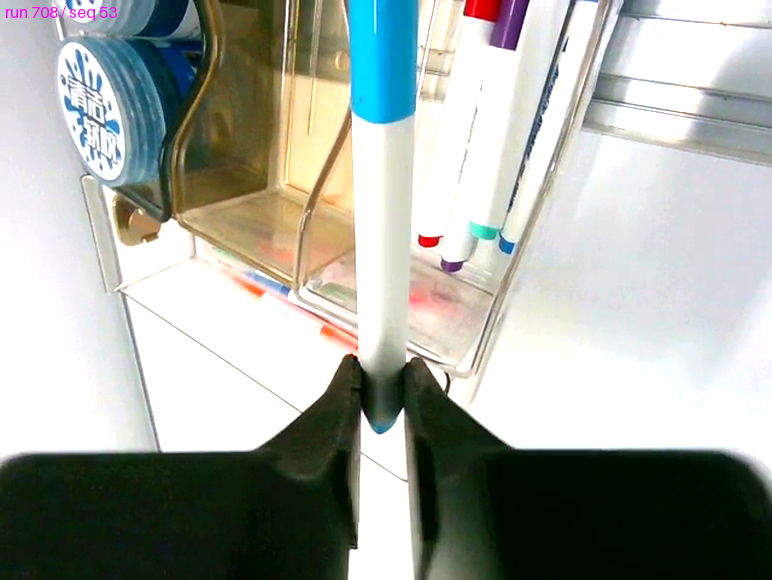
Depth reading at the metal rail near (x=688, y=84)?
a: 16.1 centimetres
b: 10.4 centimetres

a

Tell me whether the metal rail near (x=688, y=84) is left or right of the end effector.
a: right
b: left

a

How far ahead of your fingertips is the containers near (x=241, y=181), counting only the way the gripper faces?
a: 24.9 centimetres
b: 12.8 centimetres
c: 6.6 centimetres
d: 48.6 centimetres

b

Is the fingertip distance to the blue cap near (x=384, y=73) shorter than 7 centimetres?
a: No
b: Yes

a

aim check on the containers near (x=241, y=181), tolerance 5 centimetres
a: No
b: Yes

a

